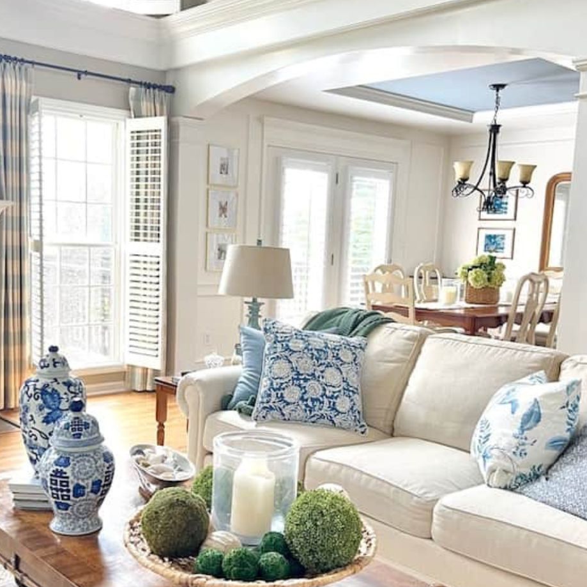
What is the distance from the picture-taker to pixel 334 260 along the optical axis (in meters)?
6.97

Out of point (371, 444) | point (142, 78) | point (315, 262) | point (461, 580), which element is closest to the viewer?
point (461, 580)

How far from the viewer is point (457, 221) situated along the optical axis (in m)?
7.84

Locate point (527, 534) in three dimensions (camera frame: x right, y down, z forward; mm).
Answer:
(674, 694, 1983)

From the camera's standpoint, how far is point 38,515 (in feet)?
6.04

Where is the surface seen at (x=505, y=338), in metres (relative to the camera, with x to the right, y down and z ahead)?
(1.56, 0.33, 5.03)

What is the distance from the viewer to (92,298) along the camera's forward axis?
17.0 feet

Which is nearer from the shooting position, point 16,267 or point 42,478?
point 42,478

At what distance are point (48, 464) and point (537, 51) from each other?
9.33ft

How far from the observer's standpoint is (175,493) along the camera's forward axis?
1515mm

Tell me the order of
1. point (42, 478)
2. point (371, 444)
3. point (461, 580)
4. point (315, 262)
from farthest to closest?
point (315, 262), point (371, 444), point (461, 580), point (42, 478)

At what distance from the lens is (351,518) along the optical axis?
56.8 inches

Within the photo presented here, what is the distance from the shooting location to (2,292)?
4.43 meters

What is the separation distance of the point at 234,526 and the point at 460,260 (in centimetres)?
664

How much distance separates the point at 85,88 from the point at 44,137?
0.46m

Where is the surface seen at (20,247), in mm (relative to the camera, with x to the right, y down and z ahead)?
(-1807, -305, 4446)

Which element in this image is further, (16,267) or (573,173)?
(16,267)

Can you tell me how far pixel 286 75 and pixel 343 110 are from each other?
6.76 feet

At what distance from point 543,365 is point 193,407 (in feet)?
4.97

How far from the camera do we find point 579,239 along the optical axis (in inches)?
127

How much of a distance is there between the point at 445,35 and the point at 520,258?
4.18 meters

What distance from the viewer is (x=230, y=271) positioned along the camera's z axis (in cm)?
335

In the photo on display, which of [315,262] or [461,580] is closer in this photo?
[461,580]
